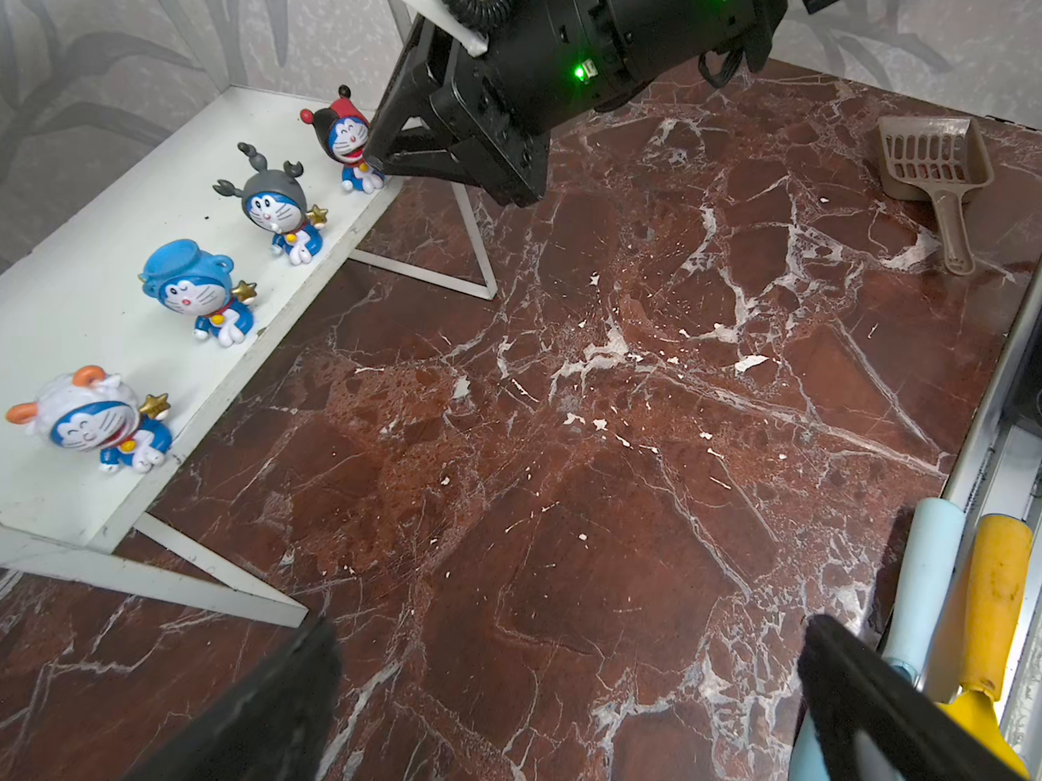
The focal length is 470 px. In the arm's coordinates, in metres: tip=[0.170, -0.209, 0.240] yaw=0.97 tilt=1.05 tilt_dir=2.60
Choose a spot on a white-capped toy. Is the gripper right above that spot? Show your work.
White-capped toy: at (95, 421)
Where the gripper would land: (607, 689)
Offset right in the image ≈ -0.187 m
Offset up in the image ≈ 0.079 m
Image right, in the arm's axes = (cos(yaw), sin(yaw)) = (cos(0.97), sin(0.97)) = (0.565, 0.825)
Image up, in the arm's axes = (-sin(yaw), cos(yaw)) = (-0.825, 0.565)
Move = offset right × image right + offset up × image up = -0.187 × (0.565, 0.825) + 0.079 × (-0.825, 0.565) = (-0.171, -0.110) m
New position = tip + move = (0.170, -0.209) + (-0.171, -0.110) = (-0.001, -0.319) m
Length of the move = √((-0.171)² + (-0.110)²) = 0.203 m
Lined up (within 0.02 m)? 0.203 ≥ 0.02, so no
